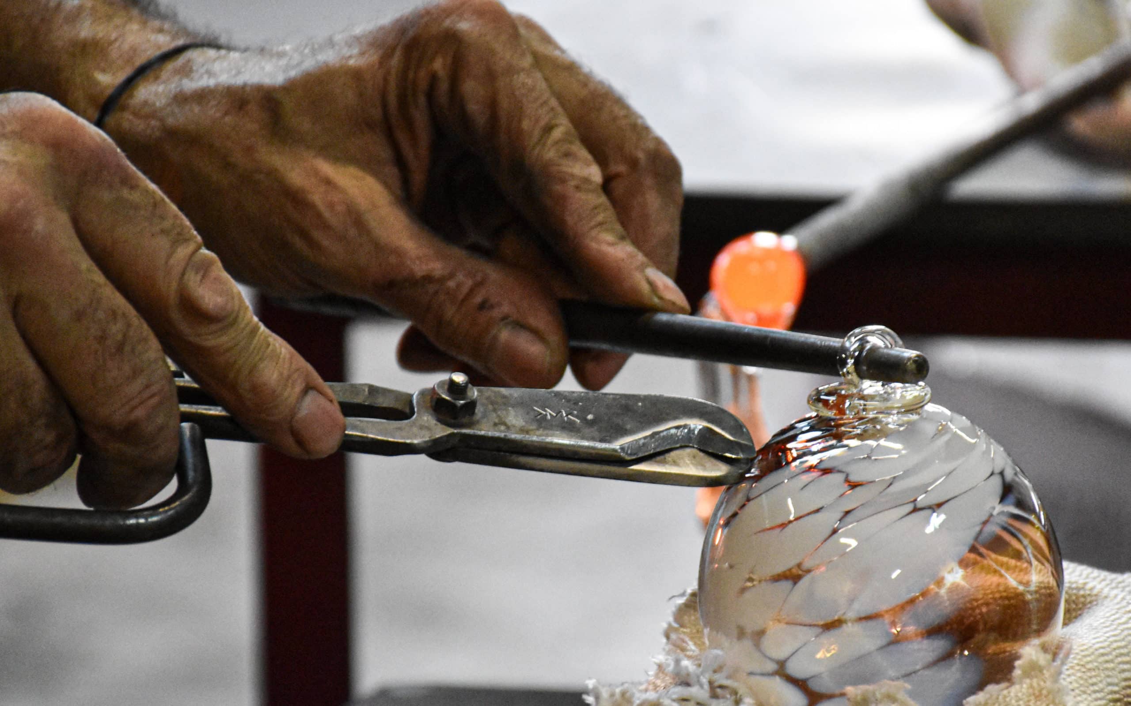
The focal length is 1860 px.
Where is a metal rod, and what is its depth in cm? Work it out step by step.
Location: (689, 341)
Edge pixels: (287, 302), (926, 364)
Size in pixels = √((926 − 287)² + (364 − 302)²) = 642 px
True size ≈ 14.5 cm
Distance = focal length × true size ÷ size in pixels = 1860 × 14.5 ÷ 642 = 42.0 cm
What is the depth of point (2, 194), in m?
0.359
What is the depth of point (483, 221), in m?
0.542
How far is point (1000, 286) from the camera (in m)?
0.764
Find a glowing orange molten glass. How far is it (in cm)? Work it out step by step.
Location: (752, 303)
Edge pixels: (705, 522), (768, 233)
Size in pixels = √((768 − 705)² + (522 − 233)²) = 296 px
True size ≈ 8.9 cm
Distance = focal length × true size ÷ size in pixels = 1860 × 8.9 ÷ 296 = 55.9 cm
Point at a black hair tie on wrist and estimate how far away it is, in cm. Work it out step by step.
Location: (142, 73)
Edge pixels: (94, 118), (214, 42)
Size in pixels = √((214 − 94)² + (118 − 42)²) = 142 px
True size ≈ 4.1 cm
Distance = focal length × true size ÷ size in pixels = 1860 × 4.1 ÷ 142 = 53.7 cm
